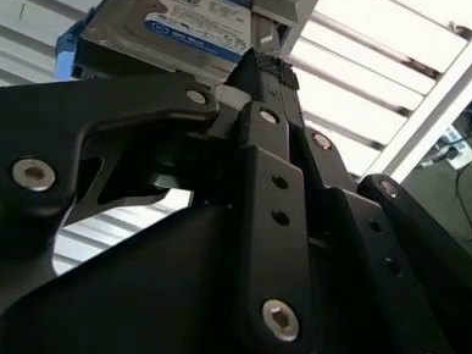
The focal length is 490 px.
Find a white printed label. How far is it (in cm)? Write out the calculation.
Pixel: (203, 18)
Endpoints: (158, 0), (250, 36)
Apparent span = √((250 - 158)² + (36 - 0)²) = 99 px
Real span ≈ 5.7 cm
Distance = focal length · real span / apparent span = 490 · 5.7 / 99 = 28.2 cm
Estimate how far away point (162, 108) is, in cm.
10.3
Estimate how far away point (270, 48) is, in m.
0.288
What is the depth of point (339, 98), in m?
0.406
